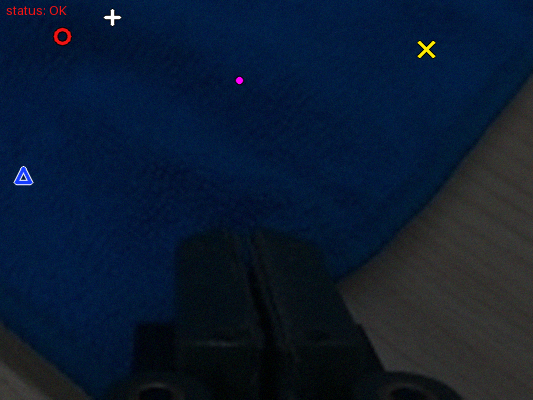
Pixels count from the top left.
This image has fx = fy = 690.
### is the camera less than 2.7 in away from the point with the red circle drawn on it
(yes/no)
no

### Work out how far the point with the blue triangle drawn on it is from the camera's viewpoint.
about 4 in

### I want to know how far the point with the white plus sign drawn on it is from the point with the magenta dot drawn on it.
about 1 in

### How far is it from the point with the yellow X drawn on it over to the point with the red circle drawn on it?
about 3 in

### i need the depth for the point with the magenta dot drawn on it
about 5 in

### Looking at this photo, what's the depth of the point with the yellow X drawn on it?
about 5 in

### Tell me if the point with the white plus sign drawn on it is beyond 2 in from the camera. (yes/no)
yes

